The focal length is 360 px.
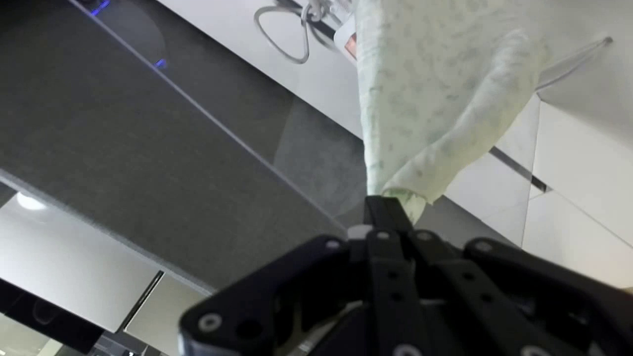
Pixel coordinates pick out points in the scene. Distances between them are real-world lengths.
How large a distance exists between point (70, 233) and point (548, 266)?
882 mm

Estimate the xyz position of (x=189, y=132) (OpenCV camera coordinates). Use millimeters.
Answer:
(-222, -82, 625)

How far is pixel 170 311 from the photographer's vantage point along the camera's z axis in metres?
0.750

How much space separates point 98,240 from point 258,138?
0.420m

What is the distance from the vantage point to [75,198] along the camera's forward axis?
1.682 ft

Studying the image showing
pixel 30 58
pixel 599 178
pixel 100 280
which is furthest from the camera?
pixel 100 280

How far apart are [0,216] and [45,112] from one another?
36.0 centimetres

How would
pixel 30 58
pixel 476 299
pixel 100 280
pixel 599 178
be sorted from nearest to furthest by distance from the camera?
1. pixel 476 299
2. pixel 30 58
3. pixel 599 178
4. pixel 100 280

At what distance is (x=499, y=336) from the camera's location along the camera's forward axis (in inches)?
2.92

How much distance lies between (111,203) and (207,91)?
263 mm

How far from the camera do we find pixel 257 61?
72.2cm

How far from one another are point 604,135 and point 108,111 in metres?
0.768

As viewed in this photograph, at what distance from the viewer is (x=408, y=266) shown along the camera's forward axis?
0.337 ft

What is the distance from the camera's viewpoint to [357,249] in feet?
0.415

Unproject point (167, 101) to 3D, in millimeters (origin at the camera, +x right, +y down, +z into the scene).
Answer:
(-263, -137, 632)

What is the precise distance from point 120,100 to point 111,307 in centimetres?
41.4

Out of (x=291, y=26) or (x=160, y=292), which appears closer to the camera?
(x=291, y=26)

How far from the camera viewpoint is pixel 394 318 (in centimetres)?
8.0

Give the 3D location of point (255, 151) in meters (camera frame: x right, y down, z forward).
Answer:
(-0.114, -0.052, 0.664)

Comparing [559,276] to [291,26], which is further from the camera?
[291,26]

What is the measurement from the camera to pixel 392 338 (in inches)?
2.87

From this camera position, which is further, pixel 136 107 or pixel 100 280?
pixel 100 280

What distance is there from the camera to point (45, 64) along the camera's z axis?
570mm
